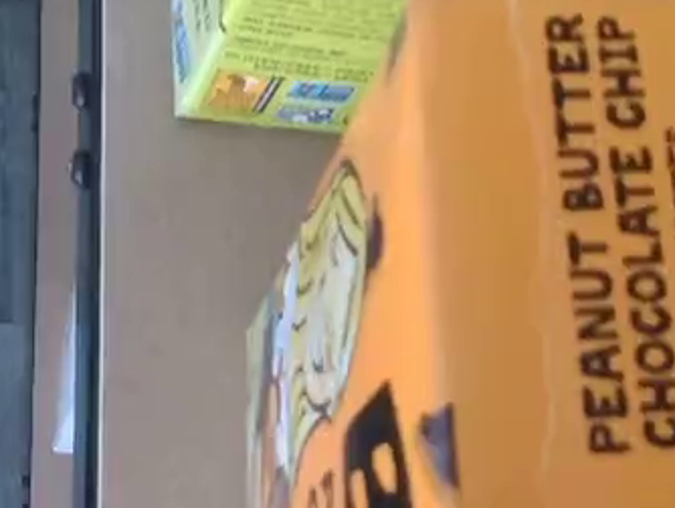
Estimate depth: the surface at column 275, row 185. (in mm)
=> About 283 millimeters
Please report the distance between the lens and the surface at column 130, row 193. (in mm)
=> About 274 millimeters
What's the depth of the surface at column 316, row 156 in this frame? (in mm)
=> About 288 millimeters
Please verify whether the lens is less than 200 millimeters from the surface at column 221, row 104. Return a boolean.
=> False
Between the surface at column 221, row 104 and the surface at column 316, row 156, how far is it? (in mm)
=> About 28 millimeters
Guess how far the surface at column 207, row 353 is from the lens. (in mm)
=> About 267 millimeters
